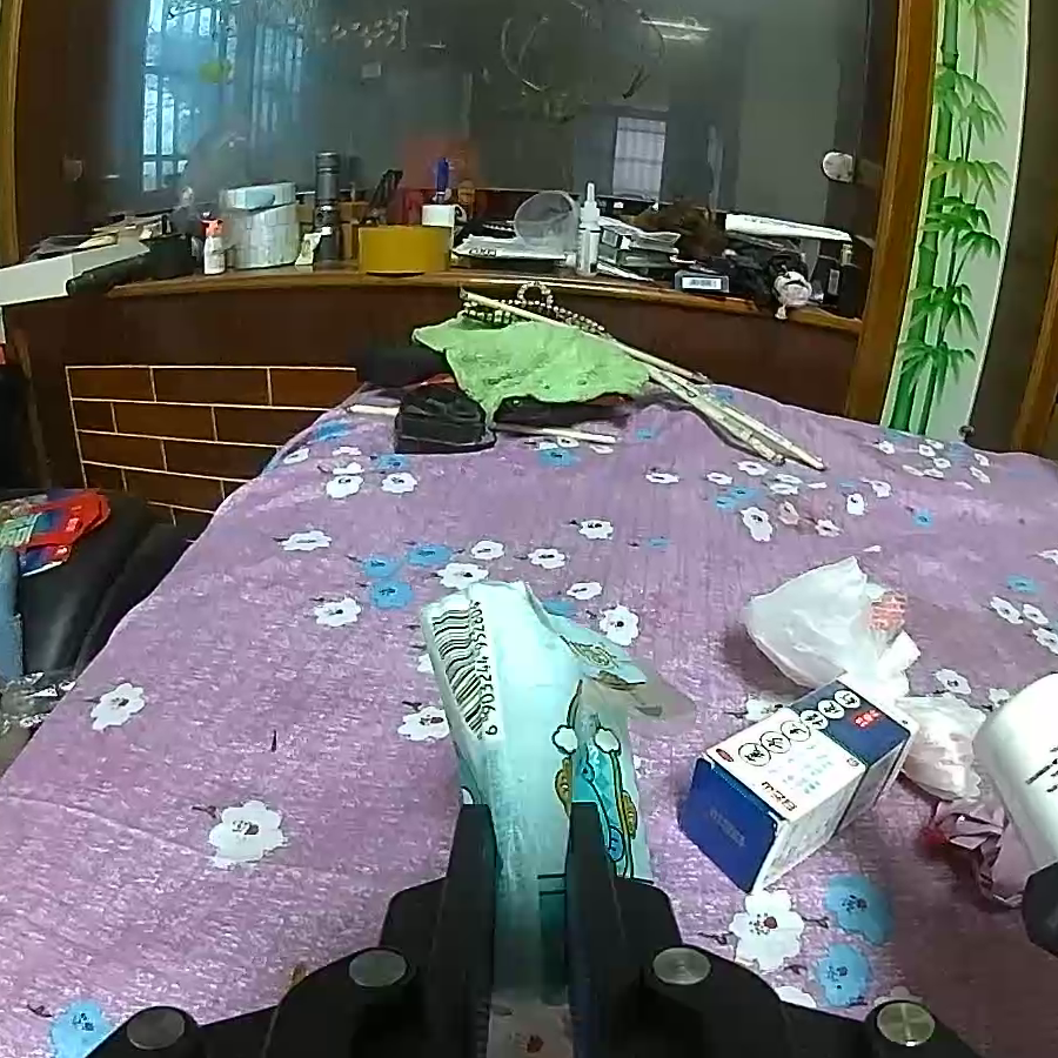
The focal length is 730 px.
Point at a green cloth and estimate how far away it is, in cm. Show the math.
Pixel: (549, 363)
Opposite edges: (450, 367), (647, 374)
Span in the image = √((647 - 450)² + (374 - 367)²) = 197 px
True span ≈ 14.5 cm
Distance from the camera = focal length · true span / span in the image = 730 · 14.5 / 197 = 53.7 cm
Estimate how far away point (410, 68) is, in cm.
72.8
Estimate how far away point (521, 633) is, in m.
0.122
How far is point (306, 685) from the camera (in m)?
0.263
